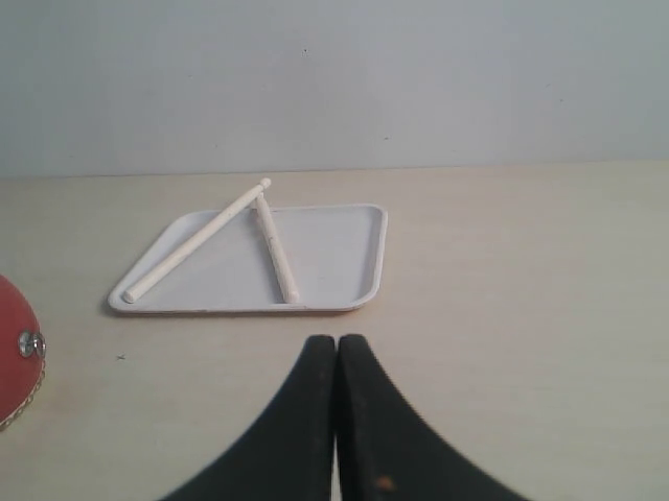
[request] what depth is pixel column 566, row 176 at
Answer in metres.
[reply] ~0.637 m
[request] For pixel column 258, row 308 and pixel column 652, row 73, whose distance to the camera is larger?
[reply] Pixel column 652, row 73
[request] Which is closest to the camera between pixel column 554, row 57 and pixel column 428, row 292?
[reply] Pixel column 428, row 292
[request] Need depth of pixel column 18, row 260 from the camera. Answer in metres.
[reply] ~0.625 m
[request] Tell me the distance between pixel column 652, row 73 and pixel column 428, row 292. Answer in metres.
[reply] ~0.382 m
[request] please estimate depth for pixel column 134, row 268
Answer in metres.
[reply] ~0.559 m
